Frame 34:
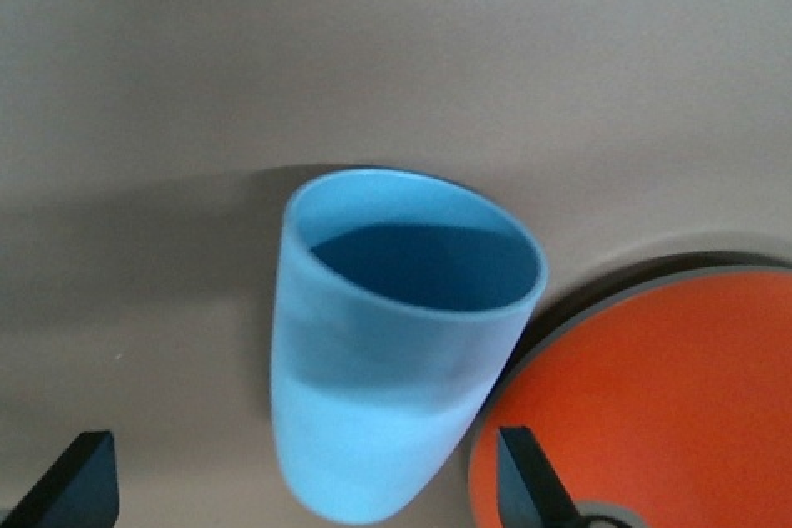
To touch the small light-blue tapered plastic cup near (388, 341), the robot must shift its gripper 2.1 cm right, 2.3 cm up and 0.6 cm forward.
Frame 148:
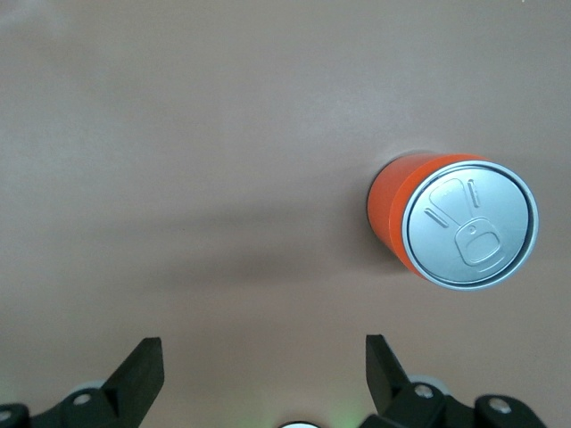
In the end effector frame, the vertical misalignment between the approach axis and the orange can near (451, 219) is 2.3 cm up.
